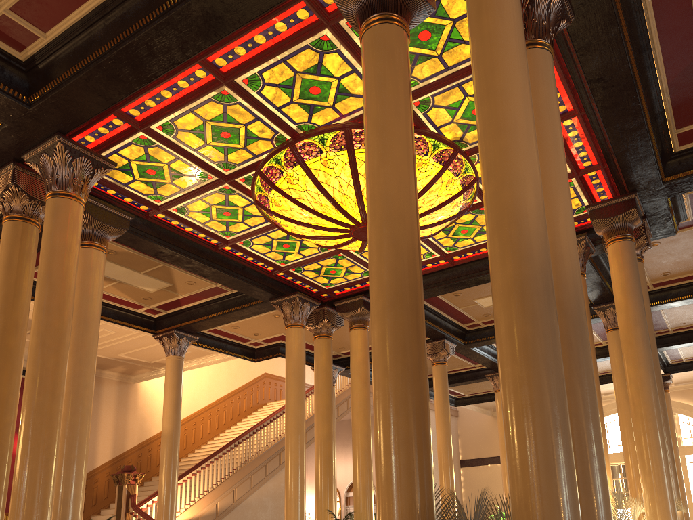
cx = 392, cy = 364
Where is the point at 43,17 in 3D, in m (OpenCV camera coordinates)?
(-3.00, -2.94, 4.99)

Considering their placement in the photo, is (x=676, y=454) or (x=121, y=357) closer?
(x=121, y=357)

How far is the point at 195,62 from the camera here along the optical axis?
5456 mm

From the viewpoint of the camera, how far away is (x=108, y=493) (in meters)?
15.8

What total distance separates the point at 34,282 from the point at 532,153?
9.57 meters

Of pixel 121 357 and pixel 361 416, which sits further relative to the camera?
pixel 121 357

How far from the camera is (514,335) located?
3165mm

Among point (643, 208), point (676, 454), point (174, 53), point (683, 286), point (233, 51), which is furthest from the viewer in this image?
point (676, 454)

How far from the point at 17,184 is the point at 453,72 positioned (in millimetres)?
4777

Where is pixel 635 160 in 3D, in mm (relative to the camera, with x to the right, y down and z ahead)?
(2849, -2428, 6982)

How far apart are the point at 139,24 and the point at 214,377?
1576 cm

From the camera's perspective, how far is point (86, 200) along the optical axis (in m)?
6.36

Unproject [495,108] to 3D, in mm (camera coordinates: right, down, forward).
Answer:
(593, -1528, 3511)

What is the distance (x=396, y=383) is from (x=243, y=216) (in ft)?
18.8

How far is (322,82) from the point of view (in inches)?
231

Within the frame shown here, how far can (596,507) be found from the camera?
11.8 feet

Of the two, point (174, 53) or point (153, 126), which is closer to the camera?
point (174, 53)

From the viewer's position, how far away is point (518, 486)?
3011 mm

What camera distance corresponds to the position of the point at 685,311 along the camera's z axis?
44.7 feet

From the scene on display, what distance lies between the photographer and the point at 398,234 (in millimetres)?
3743

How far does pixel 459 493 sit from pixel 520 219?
23.9m

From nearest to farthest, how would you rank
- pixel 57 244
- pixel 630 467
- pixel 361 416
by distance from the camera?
pixel 57 244
pixel 361 416
pixel 630 467

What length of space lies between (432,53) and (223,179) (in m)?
3.09
